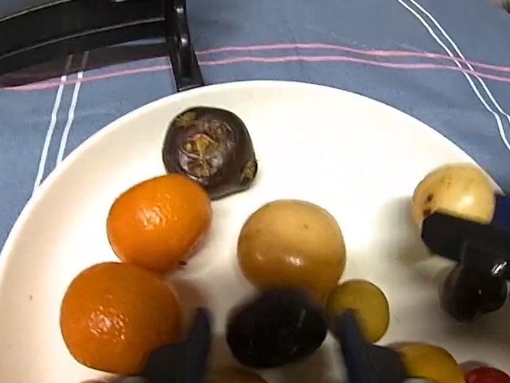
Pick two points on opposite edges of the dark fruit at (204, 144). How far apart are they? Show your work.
True size: about 4.9 cm
Opposite edges: (170, 123), (255, 176)
Apparent size = sqrt((255 - 170)^2 + (176 - 123)^2) = 100 px
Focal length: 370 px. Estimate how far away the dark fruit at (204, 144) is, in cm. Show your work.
Depth = focal length * true size / apparent size = 370 * 4.9 / 100 = 18.1 cm
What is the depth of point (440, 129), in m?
0.221
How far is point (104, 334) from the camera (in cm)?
10.6
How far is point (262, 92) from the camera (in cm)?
19.1
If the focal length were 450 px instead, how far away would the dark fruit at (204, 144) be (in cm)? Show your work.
Depth = focal length * true size / apparent size = 450 * 4.9 / 100 = 22.1 cm
